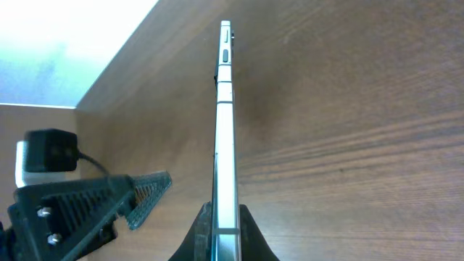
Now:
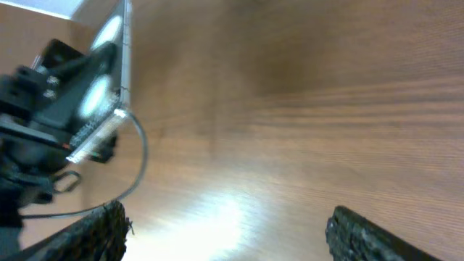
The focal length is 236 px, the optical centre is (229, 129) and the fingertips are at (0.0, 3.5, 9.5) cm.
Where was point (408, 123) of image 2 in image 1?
[350, 168]
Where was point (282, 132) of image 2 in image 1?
[260, 187]
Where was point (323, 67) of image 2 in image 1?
[281, 130]
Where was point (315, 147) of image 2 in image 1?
[288, 197]
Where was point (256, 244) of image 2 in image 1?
out of view
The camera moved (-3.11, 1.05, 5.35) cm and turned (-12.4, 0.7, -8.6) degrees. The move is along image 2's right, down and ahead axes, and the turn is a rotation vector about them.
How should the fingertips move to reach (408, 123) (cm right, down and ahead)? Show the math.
Same point in image 1: (350, 168)
Lens distortion: small
With the camera's turn undone = (350, 168) rotated by (12.4, -0.7, 8.6) degrees = (341, 134)
Parallax in x = 341 − 408 = -67 px
Pixels from centre = 341 − 229 = 112 px
Depth = (focal length × move right − pixels from centre × move ahead) / parallax = (236 × (-3.11) − 112 × 5.35) / (-67) = (-733.96 − 599.2) / (-67) = -1333.16 / (-67) = 19.9 cm
Right of the camera ≈ 15.3 cm
Down from the camera ≈ -0.6 cm
From the fingertips = (right, down, depth) − fingertips = (15.3, -0.6, 19.9) − (0.0, 3.5, 9.5) = (15.3, -4.1, 10.4) cm
Is that point where the fingertips would close? no
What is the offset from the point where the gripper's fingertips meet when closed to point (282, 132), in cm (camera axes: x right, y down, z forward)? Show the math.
Same point in image 1: (260, 187)
Lens distortion: small
With the camera's turn undone = (260, 187) rotated by (12.4, -0.7, 8.6) degrees = (251, 139)
Parallax in x = 251 − 282 = -31 px
Pixels from centre = 251 − 229 = 22 px
Depth = (focal length × move right − pixels from centre × move ahead) / parallax = (236 × (-3.11) − 22 × 5.35) / (-31) = (-733.96 − 117.7) / (-31) = -851.66 / (-31) = 27.5 cm
Right of the camera = (x − centre x) × depth / focal length = (282 − 229) × 27.5 / 236 = 6.2 cm
Down from the camera = (y − centre y) × depth / focal length = (132 − 129) × 27.5 / 236 = 0.3 cm
From the fingertips = (right, down, depth) − fingertips = (6.2, 0.3, 27.5) − (0.0, 3.5, 9.5) = (6.2, -3.2, 18.0) cm
Is that point where the fingertips would close? no
